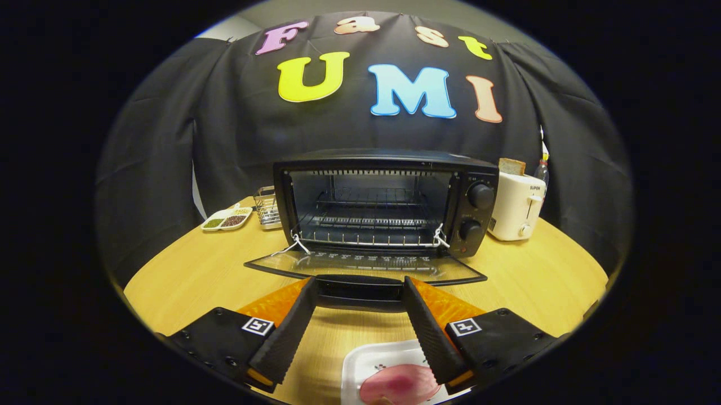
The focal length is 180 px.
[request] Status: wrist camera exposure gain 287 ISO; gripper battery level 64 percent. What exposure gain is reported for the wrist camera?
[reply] The reported exposure gain of the wrist camera is 287 ISO.
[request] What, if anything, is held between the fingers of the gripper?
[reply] Nothing is held between them.
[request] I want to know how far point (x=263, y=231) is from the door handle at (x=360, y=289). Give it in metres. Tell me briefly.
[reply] I get 0.359 meters.
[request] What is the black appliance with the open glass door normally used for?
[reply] It is normally used for baking, toasting or heating food.
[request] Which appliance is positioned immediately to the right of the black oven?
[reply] A white toaster.
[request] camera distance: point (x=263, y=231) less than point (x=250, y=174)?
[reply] yes
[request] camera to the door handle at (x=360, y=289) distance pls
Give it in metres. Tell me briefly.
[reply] About 0.141 meters.
